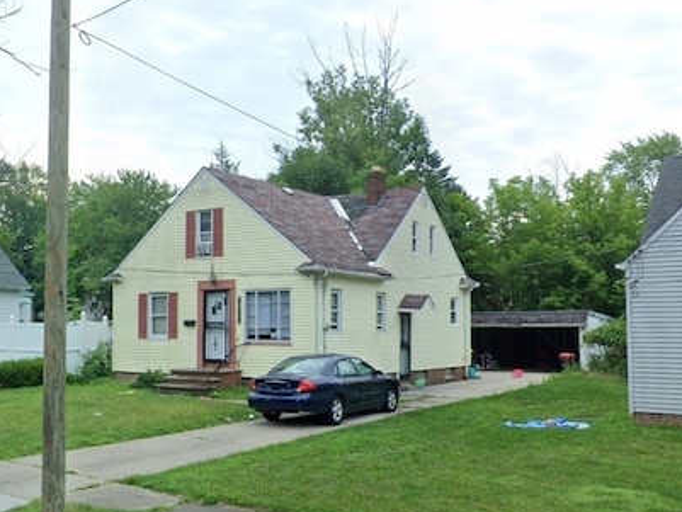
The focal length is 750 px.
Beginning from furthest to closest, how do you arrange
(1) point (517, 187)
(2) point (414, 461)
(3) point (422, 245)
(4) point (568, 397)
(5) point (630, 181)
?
(5) point (630, 181) > (1) point (517, 187) > (3) point (422, 245) > (4) point (568, 397) > (2) point (414, 461)

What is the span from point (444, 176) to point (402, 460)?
36.4m

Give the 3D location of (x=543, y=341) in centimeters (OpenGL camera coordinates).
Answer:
(896, -377, -3345)

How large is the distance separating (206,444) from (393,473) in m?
3.79

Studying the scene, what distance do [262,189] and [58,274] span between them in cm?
1579

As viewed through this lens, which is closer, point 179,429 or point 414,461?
point 414,461

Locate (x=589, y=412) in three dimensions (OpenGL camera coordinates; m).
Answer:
(5.26, -3.32, -16.01)

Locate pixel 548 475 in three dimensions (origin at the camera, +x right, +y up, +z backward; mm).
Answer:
(2587, -2740, -9420)

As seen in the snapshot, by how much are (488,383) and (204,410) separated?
12.0 meters

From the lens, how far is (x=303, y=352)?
62.6ft

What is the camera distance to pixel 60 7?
7.01 metres

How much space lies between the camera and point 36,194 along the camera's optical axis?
332 inches

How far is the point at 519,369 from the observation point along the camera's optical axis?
30.8 m

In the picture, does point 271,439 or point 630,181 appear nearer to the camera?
point 271,439

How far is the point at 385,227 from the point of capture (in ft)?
77.0

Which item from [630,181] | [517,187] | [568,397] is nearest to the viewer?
[568,397]

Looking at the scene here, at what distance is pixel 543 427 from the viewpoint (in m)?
13.6

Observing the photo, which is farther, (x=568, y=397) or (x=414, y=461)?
(x=568, y=397)

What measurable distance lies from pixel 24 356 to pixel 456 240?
2350 centimetres

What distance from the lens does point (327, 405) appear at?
14337 millimetres

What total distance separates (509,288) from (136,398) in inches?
994

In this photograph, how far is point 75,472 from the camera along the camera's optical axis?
9773mm

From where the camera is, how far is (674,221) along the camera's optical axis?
1423 centimetres
